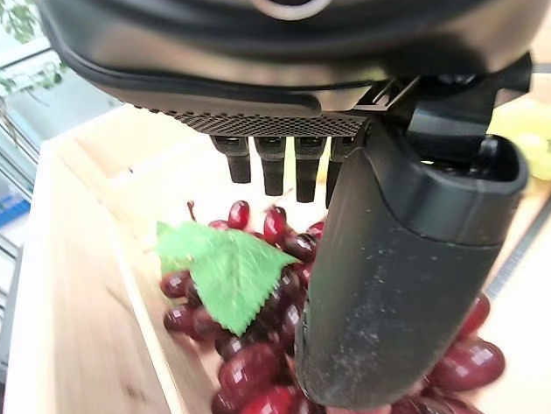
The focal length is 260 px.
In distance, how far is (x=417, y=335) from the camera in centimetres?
6.3

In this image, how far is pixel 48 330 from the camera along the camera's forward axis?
11.2 centimetres

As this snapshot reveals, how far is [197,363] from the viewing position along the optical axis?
0.165 m

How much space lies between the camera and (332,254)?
7.3 centimetres

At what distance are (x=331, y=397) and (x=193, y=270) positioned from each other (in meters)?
0.104

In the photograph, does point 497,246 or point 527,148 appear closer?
point 497,246

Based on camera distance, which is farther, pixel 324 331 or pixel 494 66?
pixel 324 331

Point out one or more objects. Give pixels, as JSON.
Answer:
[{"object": "red grapes", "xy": [256, 373]}, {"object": "green leaf", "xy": [225, 269]}]

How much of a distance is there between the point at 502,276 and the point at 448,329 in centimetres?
14.4

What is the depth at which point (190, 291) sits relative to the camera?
0.171 m

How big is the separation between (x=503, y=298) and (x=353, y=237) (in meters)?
0.155

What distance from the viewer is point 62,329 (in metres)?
0.119

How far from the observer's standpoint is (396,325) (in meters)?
0.064

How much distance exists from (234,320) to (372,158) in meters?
0.121

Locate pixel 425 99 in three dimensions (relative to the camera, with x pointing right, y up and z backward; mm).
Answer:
(31, 22, -55)

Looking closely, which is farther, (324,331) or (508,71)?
(324,331)

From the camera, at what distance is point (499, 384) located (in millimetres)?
124

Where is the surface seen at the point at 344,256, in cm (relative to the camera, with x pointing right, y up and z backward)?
(1.8, -1.3, -6.8)
